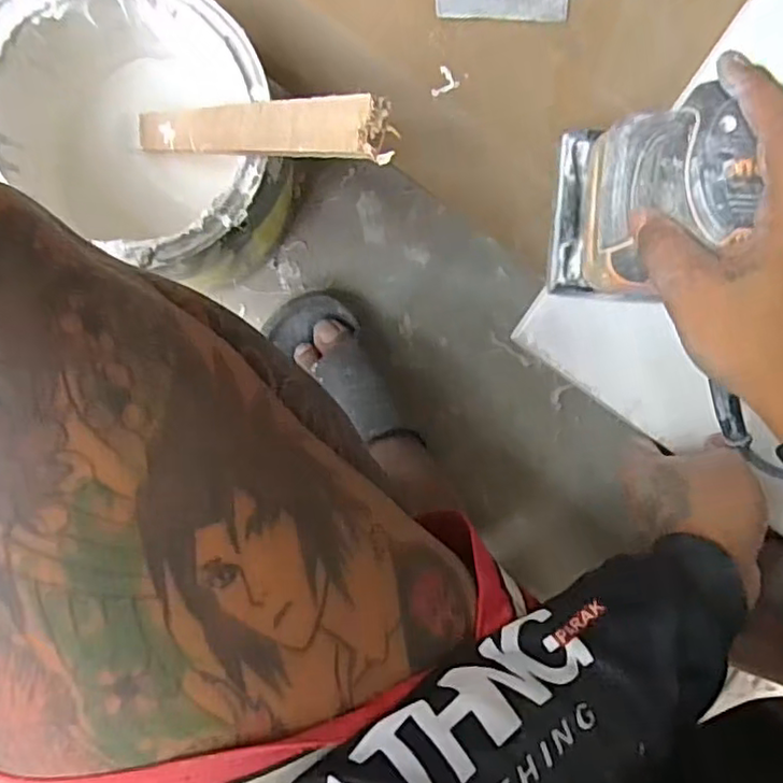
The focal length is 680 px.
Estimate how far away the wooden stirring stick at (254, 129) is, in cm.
37.0
